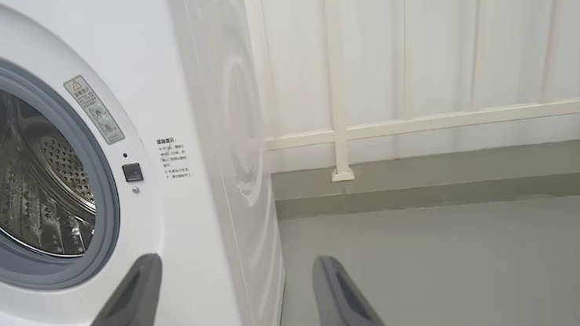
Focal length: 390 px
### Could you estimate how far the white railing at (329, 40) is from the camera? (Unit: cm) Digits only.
121.3

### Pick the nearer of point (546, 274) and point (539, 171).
point (546, 274)

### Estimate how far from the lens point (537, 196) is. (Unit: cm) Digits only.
122.2

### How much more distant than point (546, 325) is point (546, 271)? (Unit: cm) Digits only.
16.0

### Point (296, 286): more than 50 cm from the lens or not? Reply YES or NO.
YES

